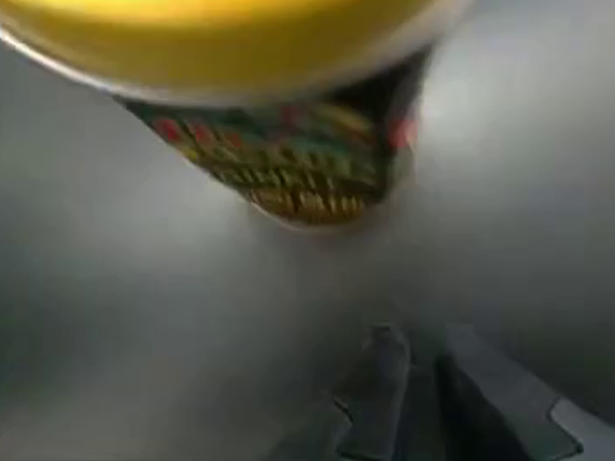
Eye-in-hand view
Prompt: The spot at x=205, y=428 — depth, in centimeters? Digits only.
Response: 14.5

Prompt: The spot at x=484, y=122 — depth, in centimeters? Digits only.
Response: 14.4

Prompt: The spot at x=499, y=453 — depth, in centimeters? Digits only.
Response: 6.5

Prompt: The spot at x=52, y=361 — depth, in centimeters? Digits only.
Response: 15.3

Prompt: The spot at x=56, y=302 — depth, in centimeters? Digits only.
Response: 15.4

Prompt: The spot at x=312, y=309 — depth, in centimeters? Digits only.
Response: 14.4

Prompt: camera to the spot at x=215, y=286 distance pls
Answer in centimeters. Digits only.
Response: 14.9

